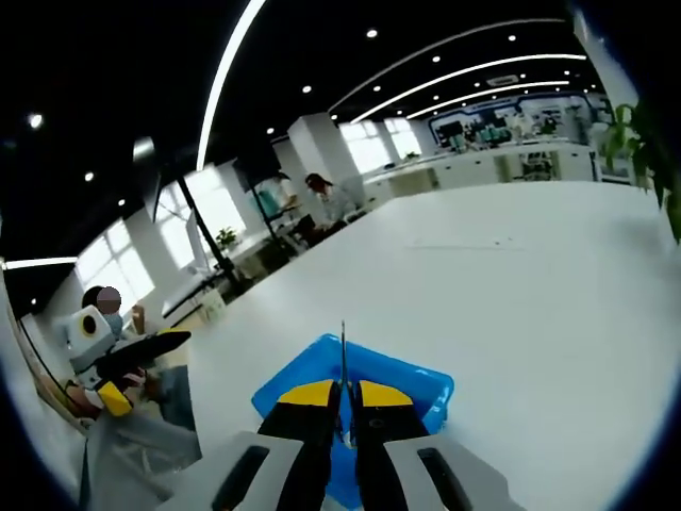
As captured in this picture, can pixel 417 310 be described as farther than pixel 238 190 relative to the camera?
No

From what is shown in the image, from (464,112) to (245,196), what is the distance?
545.0 centimetres

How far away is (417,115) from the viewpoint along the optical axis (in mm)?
5055

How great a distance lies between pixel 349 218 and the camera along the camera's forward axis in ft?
7.053

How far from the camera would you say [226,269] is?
84.5 centimetres

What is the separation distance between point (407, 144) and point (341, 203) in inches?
186.59

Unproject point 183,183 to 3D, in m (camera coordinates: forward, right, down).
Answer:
(0.708, -0.667, -0.378)

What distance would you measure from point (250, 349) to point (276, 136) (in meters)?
4.903

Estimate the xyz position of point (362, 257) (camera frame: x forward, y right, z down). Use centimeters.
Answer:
(58.1, 5.0, -4.4)

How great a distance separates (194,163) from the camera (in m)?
3.133

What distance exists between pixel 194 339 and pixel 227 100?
123.35 inches

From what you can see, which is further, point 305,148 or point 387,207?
point 305,148

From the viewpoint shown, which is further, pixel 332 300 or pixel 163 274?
pixel 163 274

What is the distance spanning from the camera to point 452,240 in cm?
45.9

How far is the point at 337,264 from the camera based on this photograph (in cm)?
60.5

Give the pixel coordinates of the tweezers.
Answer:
(343, 358)

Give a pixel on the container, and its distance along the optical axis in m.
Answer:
[420,385], 0.164 m

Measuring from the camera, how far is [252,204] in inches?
72.55

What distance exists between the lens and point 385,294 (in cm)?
38.4
